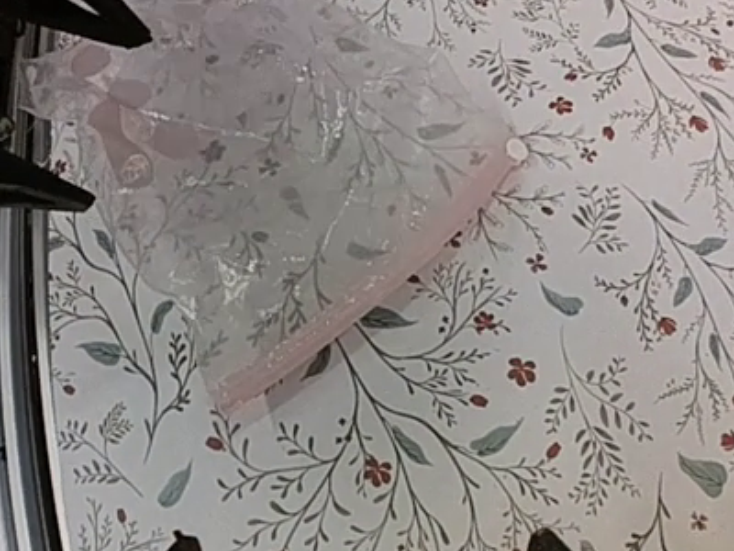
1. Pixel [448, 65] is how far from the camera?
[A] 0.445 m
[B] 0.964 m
[A]
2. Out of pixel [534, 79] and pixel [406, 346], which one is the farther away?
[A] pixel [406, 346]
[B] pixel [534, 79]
[B]
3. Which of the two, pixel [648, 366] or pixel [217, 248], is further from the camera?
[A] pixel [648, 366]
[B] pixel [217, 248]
[B]
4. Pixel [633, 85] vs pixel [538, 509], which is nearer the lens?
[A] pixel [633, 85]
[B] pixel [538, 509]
[B]
